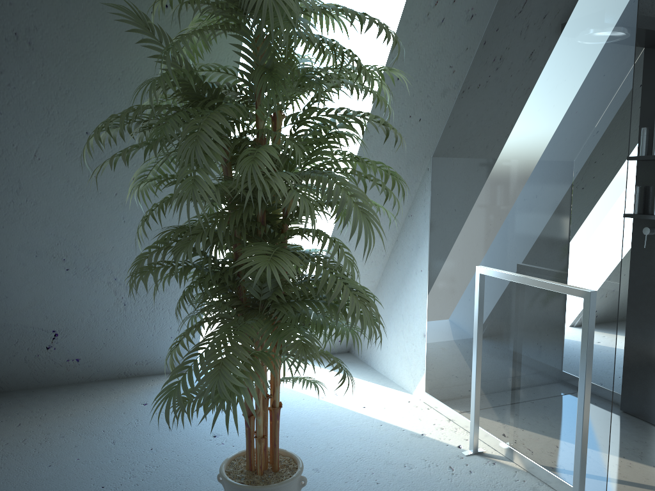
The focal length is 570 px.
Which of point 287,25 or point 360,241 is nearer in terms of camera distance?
point 287,25

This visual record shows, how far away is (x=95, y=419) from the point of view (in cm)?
293

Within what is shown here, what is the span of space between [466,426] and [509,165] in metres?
1.30

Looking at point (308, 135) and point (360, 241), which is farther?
point (360, 241)

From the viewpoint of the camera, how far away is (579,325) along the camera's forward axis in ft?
7.03

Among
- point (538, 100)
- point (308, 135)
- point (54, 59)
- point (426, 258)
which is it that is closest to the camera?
point (308, 135)

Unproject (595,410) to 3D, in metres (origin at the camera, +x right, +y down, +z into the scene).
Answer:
(0.99, 0.61, 2.09)

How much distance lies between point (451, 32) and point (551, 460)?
188 cm

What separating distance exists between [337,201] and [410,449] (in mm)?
1493

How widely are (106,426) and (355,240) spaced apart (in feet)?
5.40

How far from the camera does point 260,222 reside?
5.70 ft

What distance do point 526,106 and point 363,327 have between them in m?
1.33

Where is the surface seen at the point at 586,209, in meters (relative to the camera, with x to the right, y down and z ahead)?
(0.96, -0.13, 2.10)

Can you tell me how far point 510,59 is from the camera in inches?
96.1

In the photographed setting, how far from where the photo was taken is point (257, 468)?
1.89 meters

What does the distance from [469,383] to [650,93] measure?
68.1 inches

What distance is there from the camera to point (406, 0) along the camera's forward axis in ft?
7.82

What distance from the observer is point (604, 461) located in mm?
2056

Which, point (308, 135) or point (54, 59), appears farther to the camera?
point (54, 59)

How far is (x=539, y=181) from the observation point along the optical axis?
2.31 meters

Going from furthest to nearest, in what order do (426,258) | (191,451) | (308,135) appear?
(426,258) → (191,451) → (308,135)

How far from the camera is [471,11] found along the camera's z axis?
251 centimetres

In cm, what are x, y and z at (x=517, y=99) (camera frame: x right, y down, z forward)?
(81, -62, 241)
